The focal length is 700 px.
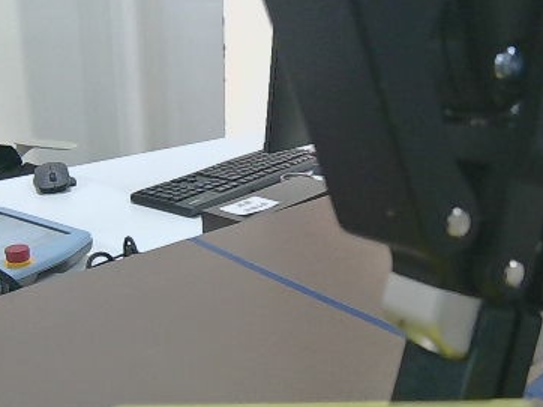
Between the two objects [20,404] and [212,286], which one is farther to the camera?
[212,286]

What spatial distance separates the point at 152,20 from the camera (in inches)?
91.54

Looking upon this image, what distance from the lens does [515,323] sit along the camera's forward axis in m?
0.135

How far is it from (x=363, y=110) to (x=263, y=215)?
797 millimetres

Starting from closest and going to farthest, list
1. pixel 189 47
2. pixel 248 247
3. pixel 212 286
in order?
pixel 212 286
pixel 248 247
pixel 189 47

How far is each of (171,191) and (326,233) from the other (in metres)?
0.450

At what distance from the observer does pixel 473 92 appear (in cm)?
12.4

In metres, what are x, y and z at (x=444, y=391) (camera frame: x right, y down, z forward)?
(0.034, 0.036, 0.133)

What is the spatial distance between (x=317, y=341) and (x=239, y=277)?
0.137 meters

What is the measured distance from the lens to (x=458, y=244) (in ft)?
0.398

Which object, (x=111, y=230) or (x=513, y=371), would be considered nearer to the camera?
(x=513, y=371)

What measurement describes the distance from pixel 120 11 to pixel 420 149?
2326mm

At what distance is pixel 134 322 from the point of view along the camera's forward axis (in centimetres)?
57.8

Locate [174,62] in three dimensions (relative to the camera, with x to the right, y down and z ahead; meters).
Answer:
(-0.316, -0.462, 2.310)

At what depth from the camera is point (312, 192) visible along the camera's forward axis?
3.334 feet

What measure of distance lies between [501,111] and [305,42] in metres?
0.039

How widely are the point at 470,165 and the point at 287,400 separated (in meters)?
0.374

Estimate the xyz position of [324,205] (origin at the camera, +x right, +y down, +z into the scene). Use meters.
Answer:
(0.066, 0.002, 0.866)

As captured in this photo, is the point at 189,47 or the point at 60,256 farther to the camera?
the point at 189,47

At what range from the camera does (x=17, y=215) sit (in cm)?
101.1

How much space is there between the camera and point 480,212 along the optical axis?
0.418 ft

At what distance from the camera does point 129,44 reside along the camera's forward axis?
232.6cm

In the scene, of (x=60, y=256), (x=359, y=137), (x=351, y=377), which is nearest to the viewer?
(x=359, y=137)
